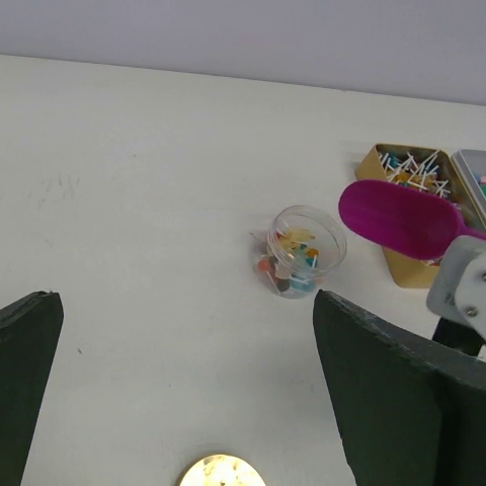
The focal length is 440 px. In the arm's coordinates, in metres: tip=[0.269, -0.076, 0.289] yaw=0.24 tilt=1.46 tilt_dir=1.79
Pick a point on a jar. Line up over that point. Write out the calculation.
Jar: at (301, 248)
Going straight down, the gripper lands at: (123, 440)
Offset right in the picture: about 0.177 m
Offset up in the picture: about 0.200 m
Picture right, in the arm's axes = (cos(yaw), sin(yaw)) = (cos(0.24), sin(0.24)) = (0.971, 0.238)
Picture up, in the arm's axes = (-sin(yaw), cos(yaw)) = (-0.238, 0.971)
Move = offset right * picture right + offset up * picture up = 0.177 * (0.971, 0.238) + 0.200 * (-0.238, 0.971) = (0.124, 0.236) m
Goal = tip + move = (0.269, -0.076) + (0.124, 0.236) = (0.393, 0.160) m
Length of the move = sqrt(0.124^2 + 0.236^2) = 0.267 m
Lined up before the move (within 0.02 m)? 0.267 >= 0.02, so no
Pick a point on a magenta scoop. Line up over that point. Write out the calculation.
Magenta scoop: at (408, 220)
Going straight down, the gripper lands at: (123, 440)
Offset right in the picture: about 0.230 m
Offset up in the picture: about 0.170 m
Picture right, in the arm's axes = (cos(yaw), sin(yaw)) = (cos(0.24), sin(0.24)) = (0.971, 0.238)
Picture up, in the arm's axes = (-sin(yaw), cos(yaw)) = (-0.238, 0.971)
Move = offset right * picture right + offset up * picture up = 0.230 * (0.971, 0.238) + 0.170 * (-0.238, 0.971) = (0.183, 0.220) m
Goal = tip + move = (0.269, -0.076) + (0.183, 0.220) = (0.452, 0.144) m
Length of the move = sqrt(0.183^2 + 0.220^2) = 0.286 m
Lined up before the move (within 0.02 m)? 0.286 >= 0.02, so no
